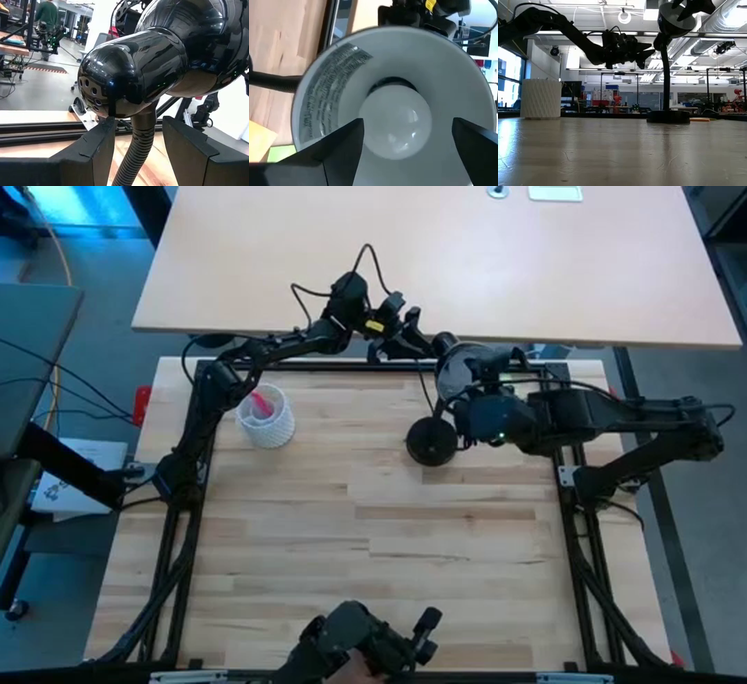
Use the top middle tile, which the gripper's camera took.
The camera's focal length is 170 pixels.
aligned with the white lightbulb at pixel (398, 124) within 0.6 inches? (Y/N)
N

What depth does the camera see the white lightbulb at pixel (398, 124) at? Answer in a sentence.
The depth is 6.3 inches.

